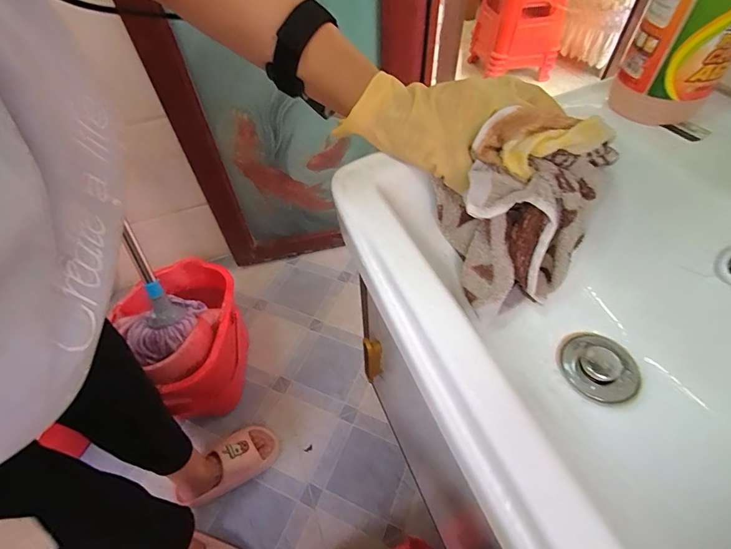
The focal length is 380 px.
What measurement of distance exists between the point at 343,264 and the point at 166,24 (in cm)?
84.3

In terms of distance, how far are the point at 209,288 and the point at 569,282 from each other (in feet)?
3.180

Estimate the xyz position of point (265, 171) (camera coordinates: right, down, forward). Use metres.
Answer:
(-0.301, -0.310, 1.136)

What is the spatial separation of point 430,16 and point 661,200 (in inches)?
36.30

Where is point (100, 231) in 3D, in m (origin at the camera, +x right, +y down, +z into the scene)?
(-0.159, -0.026, 0.227)

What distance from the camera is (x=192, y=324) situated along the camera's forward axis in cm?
84.5

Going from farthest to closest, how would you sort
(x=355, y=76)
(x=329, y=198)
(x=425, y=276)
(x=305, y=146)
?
(x=329, y=198)
(x=305, y=146)
(x=355, y=76)
(x=425, y=276)

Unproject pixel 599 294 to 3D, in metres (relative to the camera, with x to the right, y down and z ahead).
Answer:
(0.214, 0.018, 0.347)

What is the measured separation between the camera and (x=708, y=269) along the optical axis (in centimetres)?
28.4

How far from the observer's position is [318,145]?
1107 mm

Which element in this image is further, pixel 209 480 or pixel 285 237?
pixel 285 237

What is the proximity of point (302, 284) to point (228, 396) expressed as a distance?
45.7 centimetres

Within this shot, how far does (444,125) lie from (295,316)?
106.5cm

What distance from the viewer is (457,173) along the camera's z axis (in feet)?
0.956

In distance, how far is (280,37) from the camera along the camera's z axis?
0.958ft

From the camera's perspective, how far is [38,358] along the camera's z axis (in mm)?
178

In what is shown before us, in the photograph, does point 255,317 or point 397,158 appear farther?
point 255,317

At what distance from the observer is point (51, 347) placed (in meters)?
0.186

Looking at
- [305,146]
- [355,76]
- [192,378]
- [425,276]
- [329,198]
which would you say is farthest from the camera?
[329,198]

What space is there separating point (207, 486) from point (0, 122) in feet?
3.170

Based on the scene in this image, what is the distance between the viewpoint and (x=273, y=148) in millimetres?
1083

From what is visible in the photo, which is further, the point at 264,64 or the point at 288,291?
the point at 288,291

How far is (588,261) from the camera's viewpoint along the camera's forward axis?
349mm
